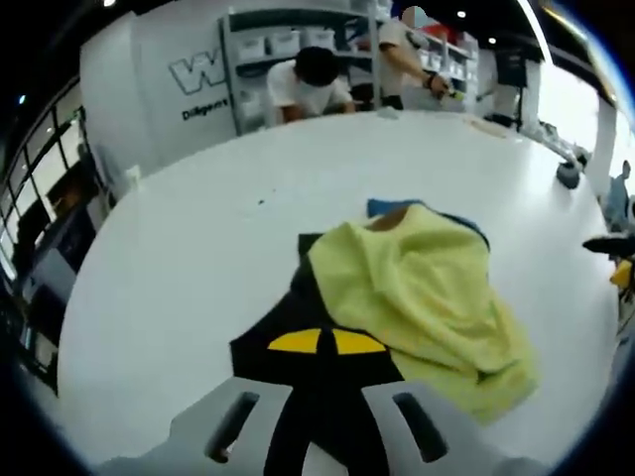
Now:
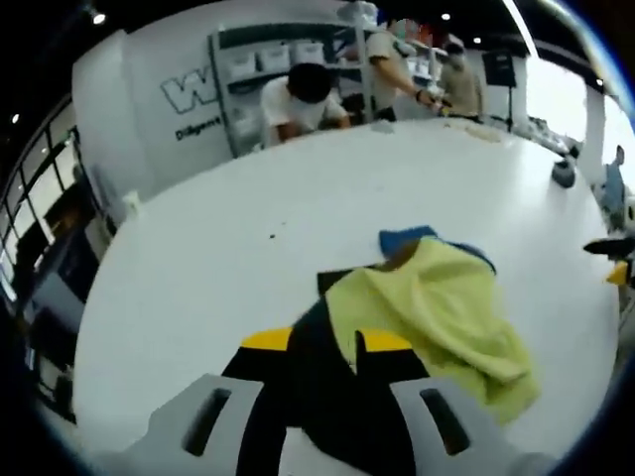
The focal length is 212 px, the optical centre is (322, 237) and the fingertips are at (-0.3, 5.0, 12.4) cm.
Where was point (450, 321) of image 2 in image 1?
[430, 296]
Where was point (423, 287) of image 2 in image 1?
[403, 255]
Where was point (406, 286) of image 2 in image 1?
[384, 250]
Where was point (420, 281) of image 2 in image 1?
[401, 248]
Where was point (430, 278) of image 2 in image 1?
[413, 247]
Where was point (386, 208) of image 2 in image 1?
[380, 183]
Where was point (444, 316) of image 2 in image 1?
[423, 290]
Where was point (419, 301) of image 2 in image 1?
[396, 270]
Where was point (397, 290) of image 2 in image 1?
[375, 252]
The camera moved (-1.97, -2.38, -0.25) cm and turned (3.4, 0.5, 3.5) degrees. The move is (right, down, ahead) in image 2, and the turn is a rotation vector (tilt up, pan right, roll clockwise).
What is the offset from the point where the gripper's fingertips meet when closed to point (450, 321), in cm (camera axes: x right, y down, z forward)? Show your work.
Same point in image 1: (430, 296)
Lens distortion: too large to triangulate
Depth ≈ 13.0 cm
Right of the camera ≈ 9.8 cm
Down from the camera ≈ 6.4 cm
From the fingertips = (right, down, depth) - fingertips = (9.8, 6.4, 13.0) - (-0.3, 5.0, 12.4) = (10.1, 1.4, 0.6) cm
Would the fingertips close on that exact spot? no
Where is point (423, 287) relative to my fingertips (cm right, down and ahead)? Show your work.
Same point in image 1: (403, 255)
Lens distortion: too large to triangulate
Depth ≈ 15.3 cm
Right of the camera ≈ 8.1 cm
Down from the camera ≈ 3.9 cm
From the fingertips = (right, down, depth) - fingertips = (8.1, 3.9, 15.3) - (-0.3, 5.0, 12.4) = (8.4, -1.1, 2.9) cm
Would the fingertips close on that exact spot? no
